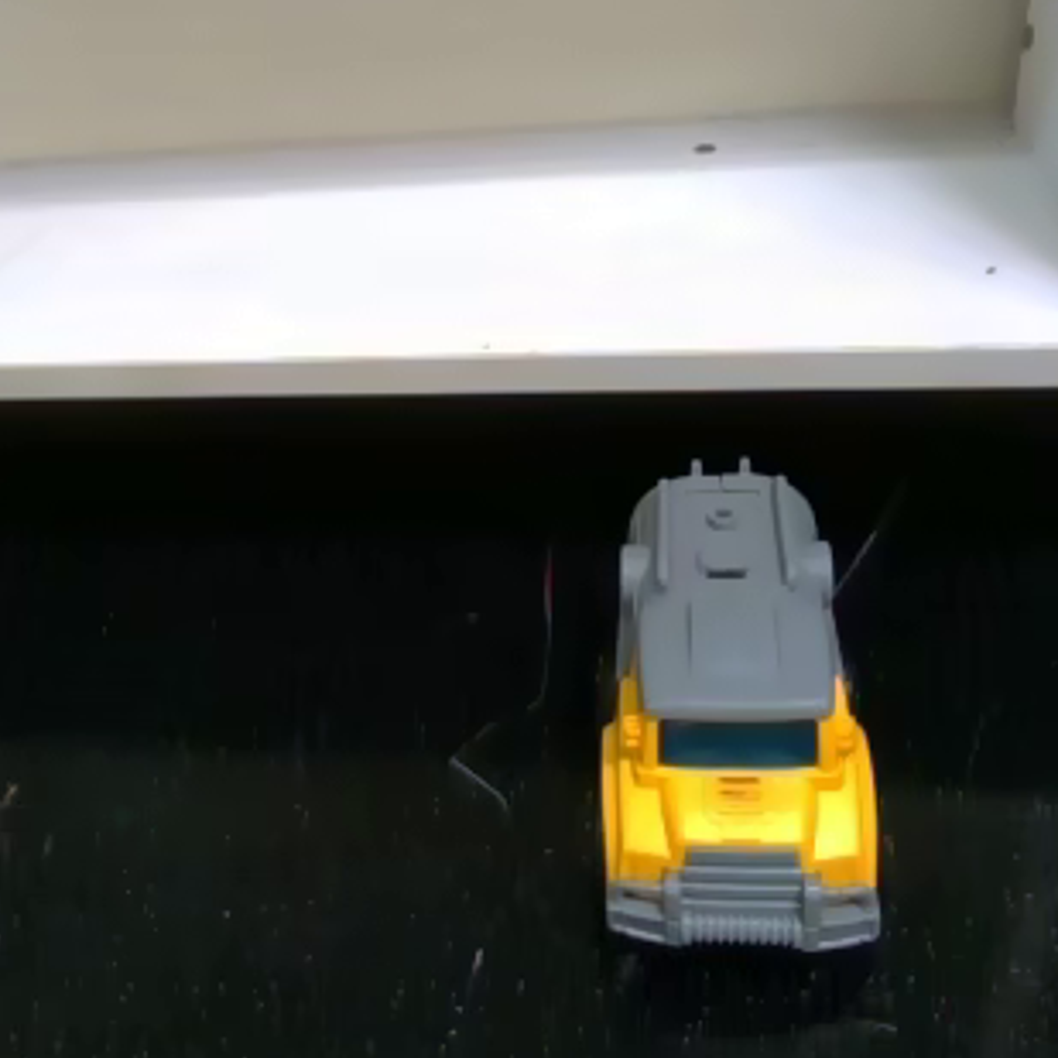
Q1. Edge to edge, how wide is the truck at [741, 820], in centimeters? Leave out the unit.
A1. 5.1

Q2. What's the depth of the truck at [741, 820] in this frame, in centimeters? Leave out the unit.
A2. 22.5

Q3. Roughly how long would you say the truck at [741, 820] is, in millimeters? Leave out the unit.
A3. 112

